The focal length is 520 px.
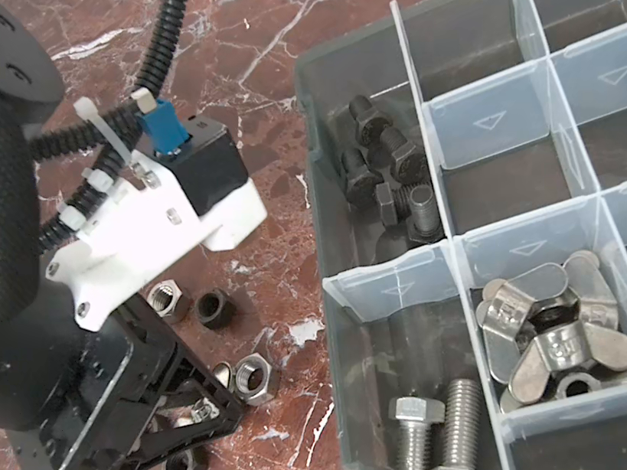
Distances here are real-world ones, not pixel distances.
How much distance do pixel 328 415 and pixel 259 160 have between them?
6.98 inches

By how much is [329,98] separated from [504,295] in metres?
0.177

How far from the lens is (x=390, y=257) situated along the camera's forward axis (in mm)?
294

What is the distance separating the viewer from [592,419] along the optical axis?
0.207m

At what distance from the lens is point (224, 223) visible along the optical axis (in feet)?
0.750

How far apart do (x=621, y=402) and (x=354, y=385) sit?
114 millimetres

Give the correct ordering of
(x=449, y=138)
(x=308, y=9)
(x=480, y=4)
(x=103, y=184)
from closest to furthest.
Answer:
(x=103, y=184) < (x=449, y=138) < (x=480, y=4) < (x=308, y=9)

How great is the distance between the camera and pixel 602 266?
223 mm

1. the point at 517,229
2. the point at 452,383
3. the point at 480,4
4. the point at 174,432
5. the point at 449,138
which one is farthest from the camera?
the point at 480,4

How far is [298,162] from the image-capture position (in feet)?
1.171

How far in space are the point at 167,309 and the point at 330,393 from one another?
119 mm

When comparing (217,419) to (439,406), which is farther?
(217,419)

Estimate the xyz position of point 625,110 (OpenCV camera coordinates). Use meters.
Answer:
(0.169, -0.062, 0.272)

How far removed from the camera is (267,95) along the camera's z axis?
15.67 inches

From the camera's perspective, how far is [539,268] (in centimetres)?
22.6

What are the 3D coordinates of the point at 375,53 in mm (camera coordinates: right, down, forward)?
(39, -100, 323)

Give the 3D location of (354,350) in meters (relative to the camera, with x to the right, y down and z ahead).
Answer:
(0.021, 0.055, 0.254)

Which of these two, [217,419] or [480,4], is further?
[480,4]

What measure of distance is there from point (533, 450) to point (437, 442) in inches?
1.73

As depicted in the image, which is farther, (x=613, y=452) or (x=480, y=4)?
(x=480, y=4)

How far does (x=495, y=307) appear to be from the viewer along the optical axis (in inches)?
8.82

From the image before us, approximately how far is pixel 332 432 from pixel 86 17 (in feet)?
1.518

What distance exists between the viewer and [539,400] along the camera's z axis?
0.214 meters
